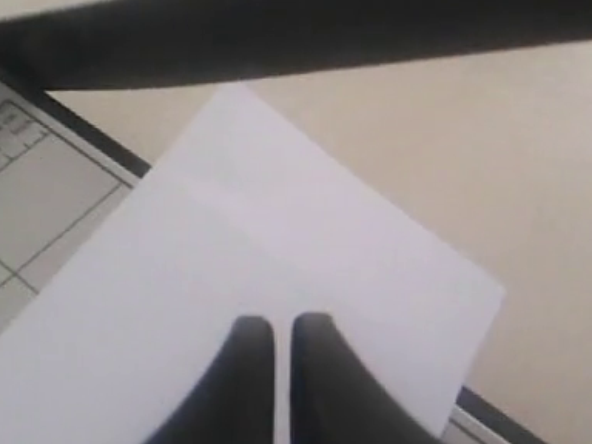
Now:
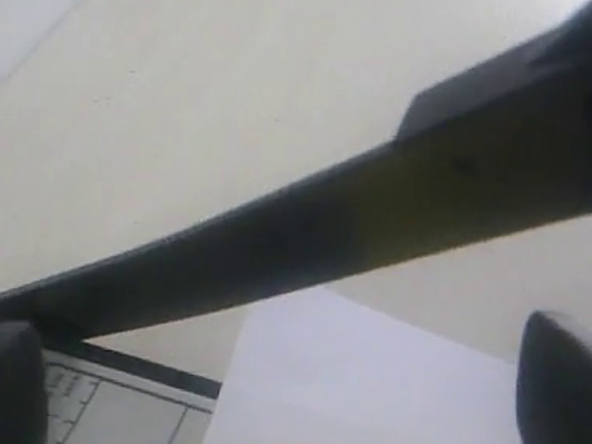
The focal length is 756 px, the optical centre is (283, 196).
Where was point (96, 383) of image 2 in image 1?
[45, 133]
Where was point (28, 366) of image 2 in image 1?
on the gripper
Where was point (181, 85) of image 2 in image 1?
out of view
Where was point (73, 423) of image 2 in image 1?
[11, 159]
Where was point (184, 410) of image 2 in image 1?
[115, 185]
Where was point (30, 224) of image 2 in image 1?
out of view
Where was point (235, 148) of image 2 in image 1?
out of view
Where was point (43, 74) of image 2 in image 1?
out of view
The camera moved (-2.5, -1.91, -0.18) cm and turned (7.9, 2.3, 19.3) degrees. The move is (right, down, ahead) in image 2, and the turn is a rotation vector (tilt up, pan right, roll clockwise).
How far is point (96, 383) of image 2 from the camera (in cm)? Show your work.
Same point in image 1: (45, 133)
Lens distortion: small
With the camera's turn undone = (45, 133) rotated by (-7.9, -2.3, -19.3) degrees = (20, 324)
Parallax in x = 20 - 96 = -76 px
Pixels from centre = 20 - 283 = -263 px
Depth = (focal length * move right - pixels from centre * move ahead) / parallax = (756 * (-2.5) - (-263) * (-0.18)) / (-76) = (-1890 - 47.34) / (-76) = -1937.34 / (-76) = 25.5 cm
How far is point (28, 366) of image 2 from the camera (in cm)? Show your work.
Same point in image 1: it moves with the camera, so can't triangulate
Estimated depth ≈ 10.4 cm
